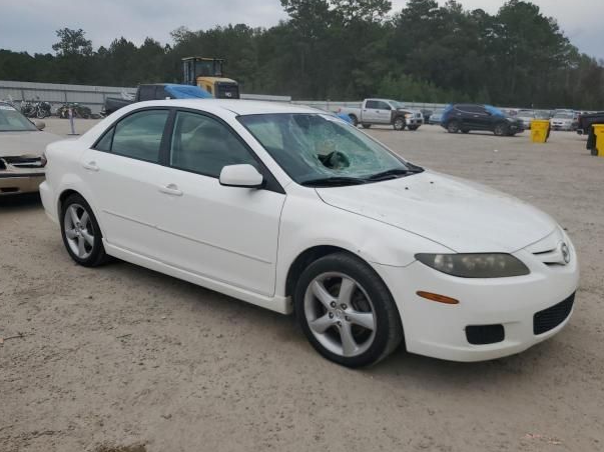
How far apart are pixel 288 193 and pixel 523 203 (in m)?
1.75

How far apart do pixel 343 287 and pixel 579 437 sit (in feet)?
4.56

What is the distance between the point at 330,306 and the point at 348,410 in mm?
628

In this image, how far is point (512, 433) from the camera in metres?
2.73

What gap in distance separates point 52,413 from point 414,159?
14.1m

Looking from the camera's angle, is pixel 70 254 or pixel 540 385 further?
pixel 70 254

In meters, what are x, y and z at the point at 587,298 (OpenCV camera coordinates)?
(2.28, 0.58, 4.47)

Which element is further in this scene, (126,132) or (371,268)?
(126,132)

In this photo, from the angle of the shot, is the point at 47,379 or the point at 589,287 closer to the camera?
the point at 47,379

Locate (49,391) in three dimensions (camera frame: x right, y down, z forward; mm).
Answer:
(-1362, 894, 3047)

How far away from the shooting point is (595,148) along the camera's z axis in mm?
18657

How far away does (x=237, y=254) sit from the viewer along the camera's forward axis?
3.67 m

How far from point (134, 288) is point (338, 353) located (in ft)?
6.65

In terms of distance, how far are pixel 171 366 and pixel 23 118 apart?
703cm

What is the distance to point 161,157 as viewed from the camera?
167 inches

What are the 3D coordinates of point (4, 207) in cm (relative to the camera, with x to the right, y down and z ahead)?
(-404, -25, 769)

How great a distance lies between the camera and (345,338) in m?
3.27

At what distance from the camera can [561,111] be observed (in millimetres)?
41124

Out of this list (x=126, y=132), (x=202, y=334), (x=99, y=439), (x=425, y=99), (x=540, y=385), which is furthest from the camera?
(x=425, y=99)

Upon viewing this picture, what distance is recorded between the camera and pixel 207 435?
268cm

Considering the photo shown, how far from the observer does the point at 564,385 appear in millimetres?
3168

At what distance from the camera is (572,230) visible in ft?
22.4

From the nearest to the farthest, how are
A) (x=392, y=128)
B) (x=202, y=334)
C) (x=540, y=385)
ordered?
1. (x=540, y=385)
2. (x=202, y=334)
3. (x=392, y=128)
